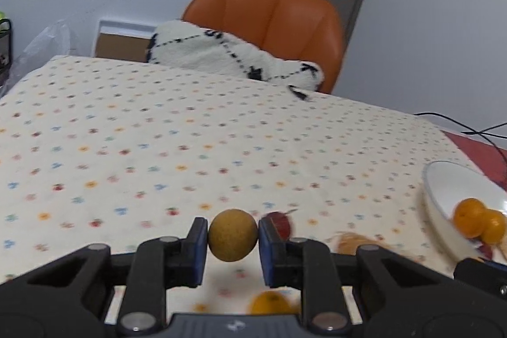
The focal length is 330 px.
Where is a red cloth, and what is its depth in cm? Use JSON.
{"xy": [488, 153], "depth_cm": 57.0}
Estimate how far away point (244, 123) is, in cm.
38.5
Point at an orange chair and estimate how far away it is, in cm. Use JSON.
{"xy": [273, 21], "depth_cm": 93.8}
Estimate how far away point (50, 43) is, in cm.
126.1
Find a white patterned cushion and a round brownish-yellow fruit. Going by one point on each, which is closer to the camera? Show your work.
White patterned cushion: at (233, 58), depth ≈ 83.9 cm
Round brownish-yellow fruit: at (232, 235), depth ≈ 13.6 cm
Compare the depths: 13.6 < 83.9
Closer to the camera: round brownish-yellow fruit
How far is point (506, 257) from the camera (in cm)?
25.5
